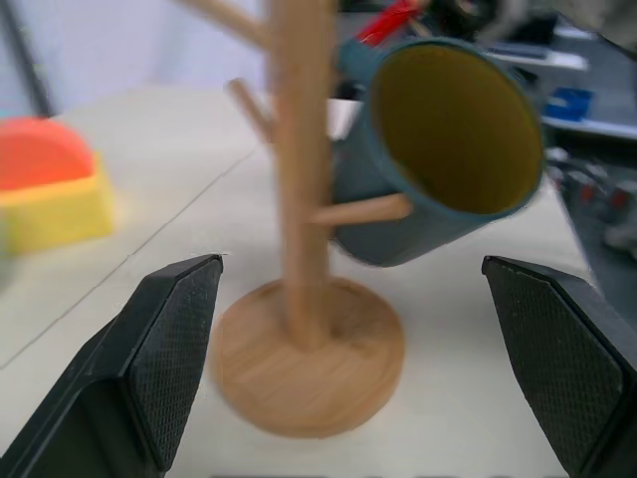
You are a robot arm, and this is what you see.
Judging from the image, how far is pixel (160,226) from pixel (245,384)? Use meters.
Around 0.223 m, point to point.
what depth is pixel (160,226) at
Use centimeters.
Somewhere near 40.7 cm.
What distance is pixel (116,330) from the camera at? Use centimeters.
6.5 cm from the camera.
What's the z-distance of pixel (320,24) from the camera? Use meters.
Depth: 0.162 m.
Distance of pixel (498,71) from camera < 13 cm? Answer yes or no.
No.
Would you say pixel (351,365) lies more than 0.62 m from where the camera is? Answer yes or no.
No.
